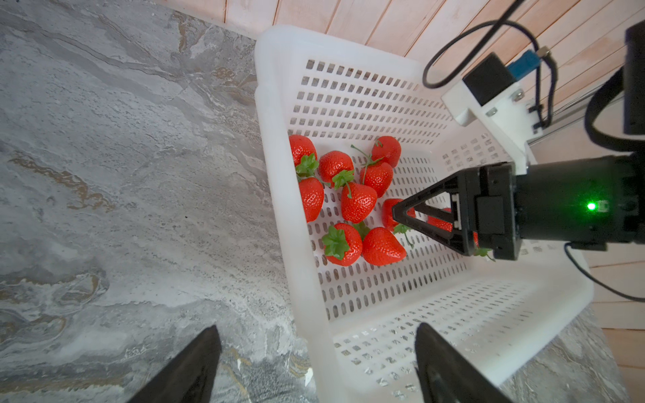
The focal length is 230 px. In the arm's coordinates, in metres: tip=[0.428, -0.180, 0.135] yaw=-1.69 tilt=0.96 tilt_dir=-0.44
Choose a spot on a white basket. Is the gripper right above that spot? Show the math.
White basket: pixel (341, 93)
Going straight down, the gripper lands at: (301, 331)
Error right in the image ≈ 0.043 m
Error up in the image ≈ 0.190 m
Image right, in the arm's axes = (cos(yaw), sin(yaw)) = (cos(-1.69), sin(-1.69)) = (-0.119, -0.993)
Image up, in the arm's axes = (-sin(yaw), cos(yaw)) = (0.993, -0.119)
Move = error right × image right + error up × image up = 0.043 × (-0.119, -0.993) + 0.190 × (0.993, -0.119) = (0.184, -0.065) m
Target = tip + move = (0.428, -0.180) + (0.184, -0.065) = (0.612, -0.245) m
Distance to move = √(0.184² + (-0.065)²) = 0.195 m
Lined up (within 0.02 m)? 0.195 ≥ 0.02, so no
